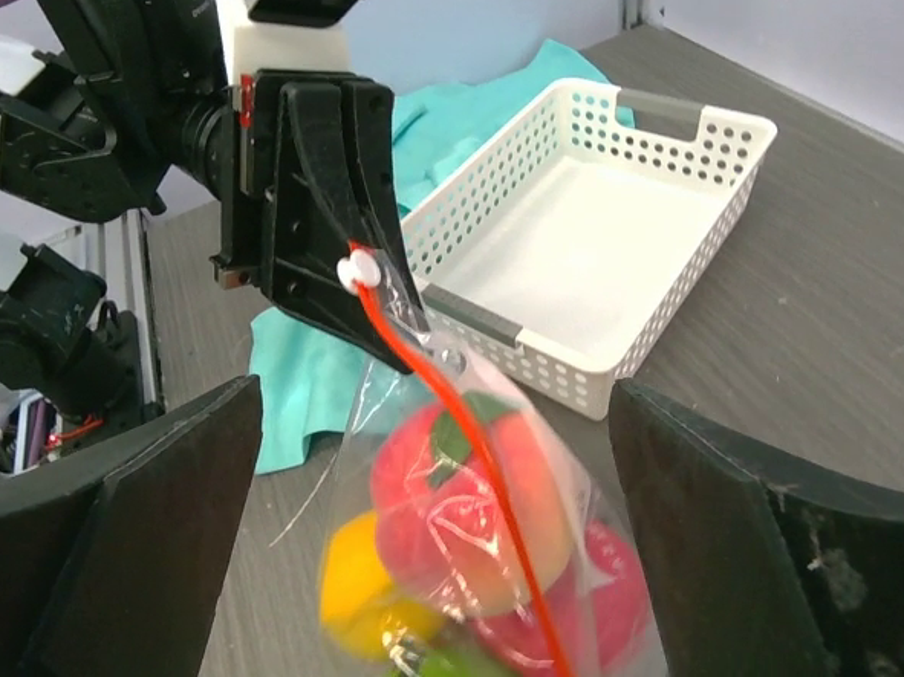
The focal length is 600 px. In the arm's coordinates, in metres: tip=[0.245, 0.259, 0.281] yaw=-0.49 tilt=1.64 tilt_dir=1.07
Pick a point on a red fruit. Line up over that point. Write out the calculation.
Red fruit: pixel (444, 543)
Where the gripper would land: (469, 518)
Offset right in the image ≈ -0.011 m
Offset up in the image ≈ -0.003 m
Image right, in the arm's axes = (cos(yaw), sin(yaw)) = (cos(-0.49), sin(-0.49)) = (0.882, -0.471)
Image up, in the arm's axes = (-sin(yaw), cos(yaw)) = (0.471, 0.882)
Move = offset right × image right + offset up × image up = -0.011 × (0.882, -0.471) + (-0.003) × (0.471, 0.882) = (-0.011, 0.003) m
Goal = tip + move = (0.245, 0.259) + (-0.011, 0.003) = (0.234, 0.262) m
Distance to move = √((-0.011)² + 0.003²) = 0.011 m
Lined up already (within 0.02 m)? 0.011 < 0.02, so yes
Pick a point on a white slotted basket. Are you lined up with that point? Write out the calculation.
White slotted basket: pixel (566, 242)
Where the gripper would land: (469, 518)
Offset right in the image ≈ 0.080 m
Offset up in the image ≈ 0.344 m
Image right, in the arm's axes = (cos(yaw), sin(yaw)) = (cos(-0.49), sin(-0.49)) = (0.882, -0.471)
Image up, in the arm's axes = (-sin(yaw), cos(yaw)) = (0.471, 0.882)
Move = offset right × image right + offset up × image up = 0.080 × (0.882, -0.471) + 0.344 × (0.471, 0.882) = (0.233, 0.266) m
Goal = tip + move = (0.245, 0.259) + (0.233, 0.266) = (0.478, 0.525) m
Distance to move = √(0.233² + 0.266²) = 0.354 m
Lined up (within 0.02 m)? 0.354 ≥ 0.02, so no
